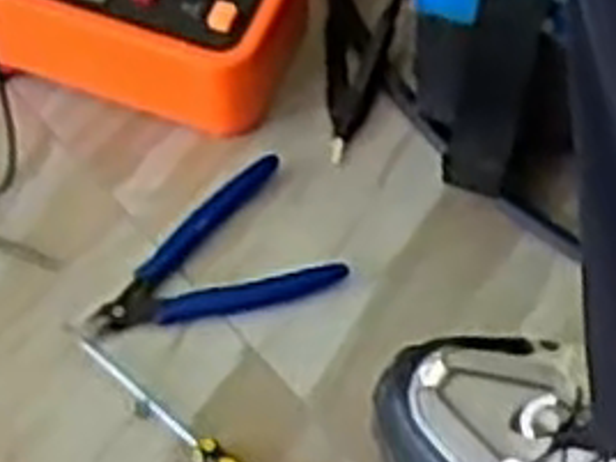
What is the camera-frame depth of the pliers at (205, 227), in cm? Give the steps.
Edge pixels: (85, 332), (349, 272)
Physical size parallel to the image plane ≈ 13.0 cm
Size in the image = √((349 − 85)² + (332 − 272)²) = 271 px
Focal length ≈ 1630 px
Distance from the camera = focal length × physical size ÷ size in the image = 1630 × 13.0 ÷ 271 = 78.2 cm
